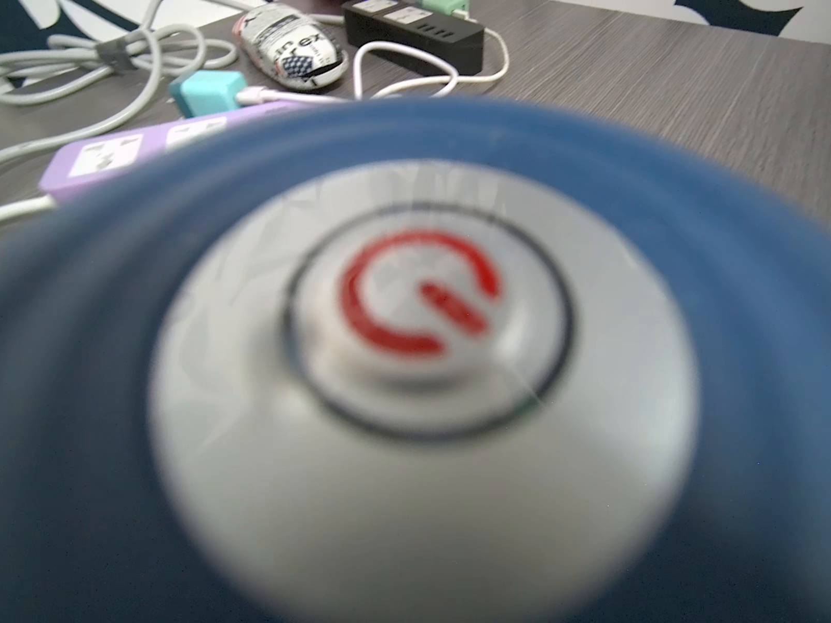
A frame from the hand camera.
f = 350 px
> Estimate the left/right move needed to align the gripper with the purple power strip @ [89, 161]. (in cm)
That's 18.2cm to the left.
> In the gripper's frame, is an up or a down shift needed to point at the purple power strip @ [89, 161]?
It's up.
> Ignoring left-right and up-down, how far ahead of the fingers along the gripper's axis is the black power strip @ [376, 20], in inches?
Close to 13.3in.
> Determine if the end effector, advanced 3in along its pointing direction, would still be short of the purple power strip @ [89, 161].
Yes
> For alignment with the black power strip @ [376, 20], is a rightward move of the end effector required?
No
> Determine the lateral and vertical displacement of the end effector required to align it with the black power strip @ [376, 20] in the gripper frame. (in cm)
Move the gripper 3.6cm to the left and 15.9cm up.
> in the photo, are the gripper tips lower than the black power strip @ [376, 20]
Yes.
